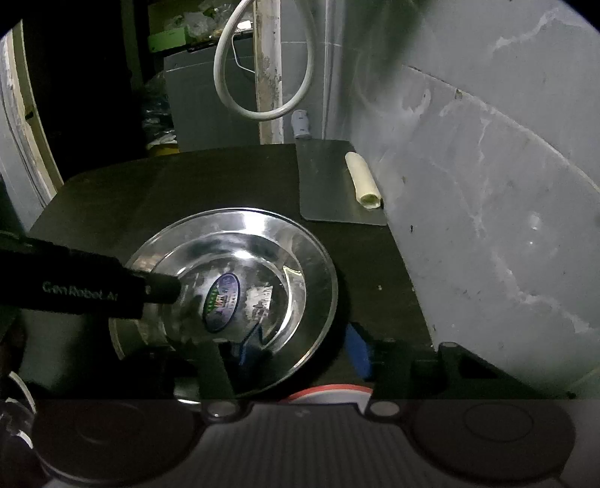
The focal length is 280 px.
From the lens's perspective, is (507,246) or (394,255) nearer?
(507,246)

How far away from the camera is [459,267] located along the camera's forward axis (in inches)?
5.81

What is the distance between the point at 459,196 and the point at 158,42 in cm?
189.2

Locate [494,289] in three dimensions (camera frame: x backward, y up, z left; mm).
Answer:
(-115, -15, -95)

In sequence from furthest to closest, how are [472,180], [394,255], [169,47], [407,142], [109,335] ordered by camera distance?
[169,47]
[394,255]
[407,142]
[109,335]
[472,180]

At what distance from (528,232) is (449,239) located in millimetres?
67

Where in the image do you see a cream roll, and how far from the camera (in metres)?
(362, 180), 0.270 metres

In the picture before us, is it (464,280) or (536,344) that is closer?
(536,344)

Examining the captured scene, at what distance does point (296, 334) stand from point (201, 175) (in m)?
0.246

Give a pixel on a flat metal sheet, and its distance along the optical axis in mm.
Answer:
(330, 187), 286 mm

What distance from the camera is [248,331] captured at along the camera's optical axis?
0.168m

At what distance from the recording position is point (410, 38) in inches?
6.01

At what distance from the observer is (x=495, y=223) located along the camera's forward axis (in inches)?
4.41

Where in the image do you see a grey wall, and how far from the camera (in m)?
[487,187], 0.115 m

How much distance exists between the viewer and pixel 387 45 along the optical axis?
0.636 feet

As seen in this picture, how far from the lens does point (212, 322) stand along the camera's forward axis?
6.80 inches

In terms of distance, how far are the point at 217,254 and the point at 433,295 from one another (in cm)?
16.2

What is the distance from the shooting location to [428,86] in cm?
14.9

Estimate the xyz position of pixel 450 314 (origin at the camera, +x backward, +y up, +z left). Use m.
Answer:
(-0.157, -0.034, -0.093)

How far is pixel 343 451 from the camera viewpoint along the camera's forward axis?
4.2 cm
